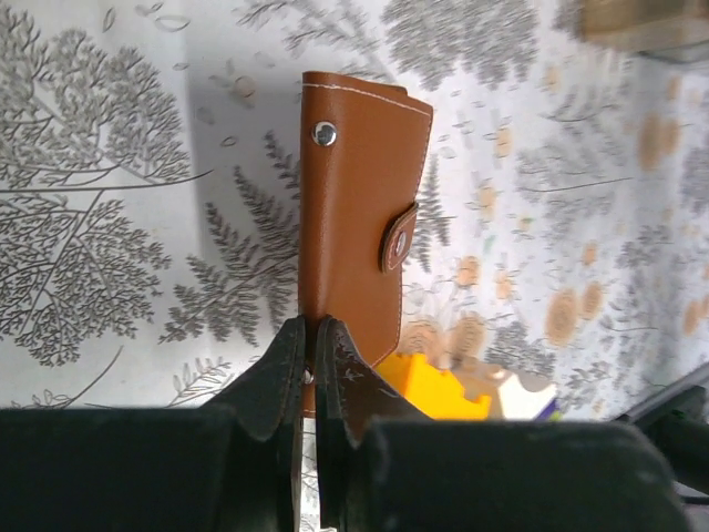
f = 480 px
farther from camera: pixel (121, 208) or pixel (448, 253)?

pixel (448, 253)

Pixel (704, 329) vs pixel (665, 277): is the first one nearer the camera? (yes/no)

no

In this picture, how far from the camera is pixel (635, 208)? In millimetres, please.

roughly 401 millimeters

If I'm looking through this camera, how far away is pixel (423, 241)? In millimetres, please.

roughly 251 millimeters

